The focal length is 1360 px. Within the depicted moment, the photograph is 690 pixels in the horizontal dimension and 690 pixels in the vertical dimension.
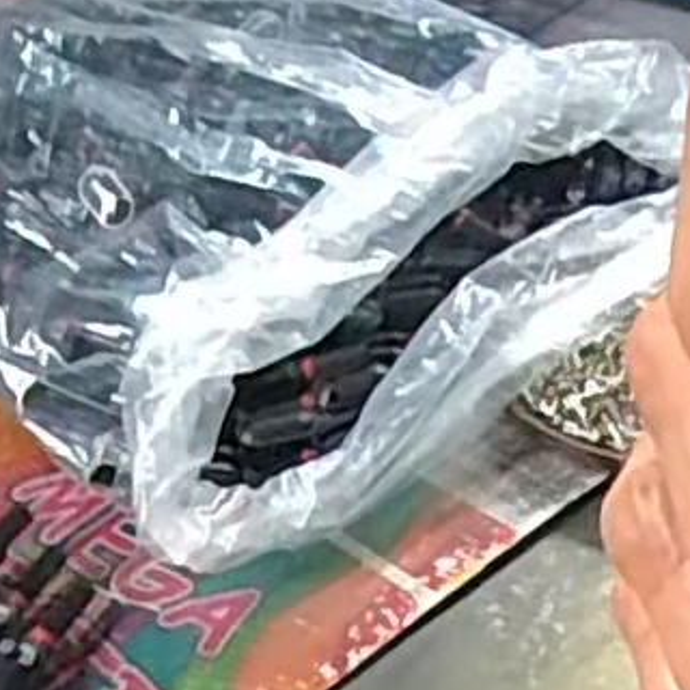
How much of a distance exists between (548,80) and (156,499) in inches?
7.56

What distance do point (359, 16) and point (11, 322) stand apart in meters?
0.192

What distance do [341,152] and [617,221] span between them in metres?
0.088

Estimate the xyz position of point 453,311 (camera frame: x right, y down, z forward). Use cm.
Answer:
(2.9, -0.9, 36.5)

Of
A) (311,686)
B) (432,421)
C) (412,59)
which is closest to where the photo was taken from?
(311,686)

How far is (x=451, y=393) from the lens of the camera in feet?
1.169

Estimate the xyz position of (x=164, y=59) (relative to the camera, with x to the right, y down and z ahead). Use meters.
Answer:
(-0.061, -0.098, 0.466)

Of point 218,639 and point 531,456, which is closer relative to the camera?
point 218,639

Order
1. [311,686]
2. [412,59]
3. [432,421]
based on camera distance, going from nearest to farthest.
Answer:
1. [311,686]
2. [432,421]
3. [412,59]

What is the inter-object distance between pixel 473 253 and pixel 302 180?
0.059m

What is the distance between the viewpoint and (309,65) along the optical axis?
46.4 cm

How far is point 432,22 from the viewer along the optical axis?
19.30 inches

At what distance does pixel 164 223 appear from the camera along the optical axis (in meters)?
0.409

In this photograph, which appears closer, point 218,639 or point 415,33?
point 218,639

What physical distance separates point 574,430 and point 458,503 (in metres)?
0.036

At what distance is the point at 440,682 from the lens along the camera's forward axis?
0.312 m

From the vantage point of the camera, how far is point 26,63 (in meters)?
0.445

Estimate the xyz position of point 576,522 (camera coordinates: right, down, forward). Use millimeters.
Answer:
(59, 45, 343)

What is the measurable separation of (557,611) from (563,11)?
0.357m

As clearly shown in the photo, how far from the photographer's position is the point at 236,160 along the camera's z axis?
0.423m

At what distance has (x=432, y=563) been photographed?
13.33 inches

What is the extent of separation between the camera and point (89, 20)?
0.482m
